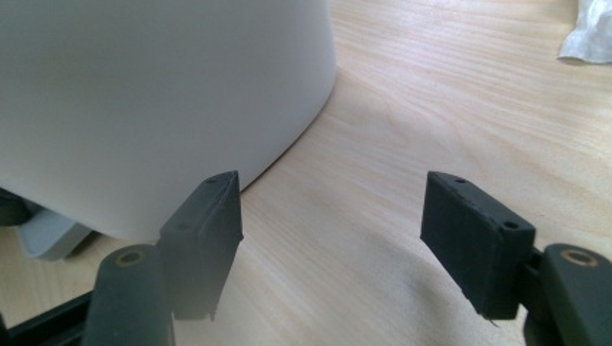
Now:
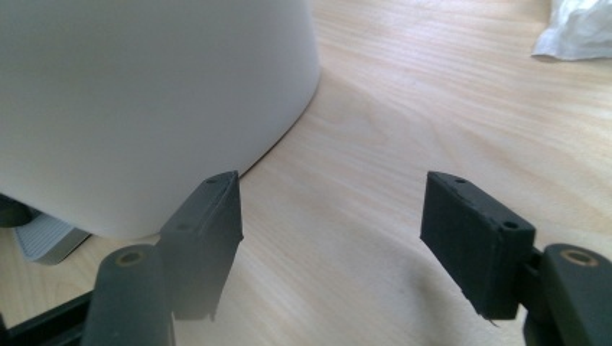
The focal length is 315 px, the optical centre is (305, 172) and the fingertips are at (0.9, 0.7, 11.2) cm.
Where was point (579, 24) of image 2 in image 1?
[608, 26]
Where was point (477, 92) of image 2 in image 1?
[501, 95]
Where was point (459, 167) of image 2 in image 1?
[485, 172]
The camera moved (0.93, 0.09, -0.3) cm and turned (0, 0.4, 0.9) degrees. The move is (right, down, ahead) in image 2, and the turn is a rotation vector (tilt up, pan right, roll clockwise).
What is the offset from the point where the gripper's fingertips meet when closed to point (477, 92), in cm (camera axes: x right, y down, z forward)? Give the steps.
In image 1: (501, 95)
Lens distortion: small
Corrected for the turn = (501, 95) rotated by (0, -0.4, -0.9) degrees = (497, 92)
Disparity in x = 497 - 477 = 20 px
Pixels from centre = 497 - 305 = 192 px
Depth = (focal length * move right - pixels from centre * move ahead) / disparity = (315 * 0.93 - 192 * (-0.3)) / 20 = (292.95 - (-57.6)) / 20 = 350.55 / 20 = 17.5 cm
Right of the camera = (x - centre x) * depth / focal length = (477 - 305) * 17.5 / 315 = 9.6 cm
Down from the camera = (y - centre y) * depth / focal length = (92 - 172) * 17.5 / 315 = -4.4 cm
From the fingertips = (right, down, depth) - fingertips = (9.6, -4.4, 17.5) - (0.9, 0.7, 11.2) = (8.7, -5.1, 6.3) cm
Is that point where the fingertips would close? no
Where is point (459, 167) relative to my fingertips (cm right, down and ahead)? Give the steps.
In image 1: (485, 172)
Lens distortion: small
Corrected for the turn = (485, 172) rotated by (0, -0.4, -0.9) degrees = (482, 169)
Disparity in x = 482 - 459 = 23 px
Pixels from centre = 482 - 305 = 177 px
Depth = (focal length * move right - pixels from centre * move ahead) / disparity = (315 * 0.93 - 177 * (-0.3)) / 23 = (292.95 - (-53.1)) / 23 = 346.05 / 23 = 15.0 cm
Right of the camera = (x - centre x) * depth / focal length = (459 - 305) * 15.0 / 315 = 7.3 cm
Down from the camera = (y - centre y) * depth / focal length = (167 - 172) * 15.0 / 315 = -0.2 cm
From the fingertips = (right, down, depth) - fingertips = (7.3, -0.2, 15.0) - (0.9, 0.7, 11.2) = (6.4, -0.9, 3.8) cm
Is that point where the fingertips would close? no
